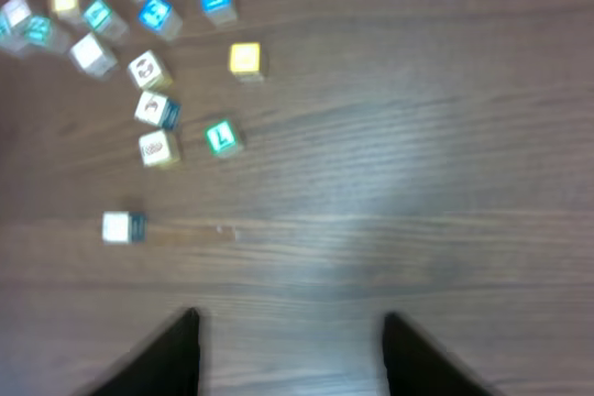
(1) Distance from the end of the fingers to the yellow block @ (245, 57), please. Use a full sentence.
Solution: Measured from the fingertips, the yellow block @ (245, 57) is 33.9 centimeters away.
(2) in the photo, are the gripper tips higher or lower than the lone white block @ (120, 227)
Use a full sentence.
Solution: In the photo, the gripper tips appear lower than the lone white block @ (120, 227).
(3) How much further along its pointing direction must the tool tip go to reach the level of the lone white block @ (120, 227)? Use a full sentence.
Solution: To be level with the lone white block @ (120, 227), the gripper must still advance 26.9 centimeters.
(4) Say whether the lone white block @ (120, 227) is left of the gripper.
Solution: yes
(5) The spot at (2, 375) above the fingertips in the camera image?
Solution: No.
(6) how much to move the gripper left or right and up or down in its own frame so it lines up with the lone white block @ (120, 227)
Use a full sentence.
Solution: It's 20.3 centimeters to the left and 12.2 centimeters down in the gripper's frame.
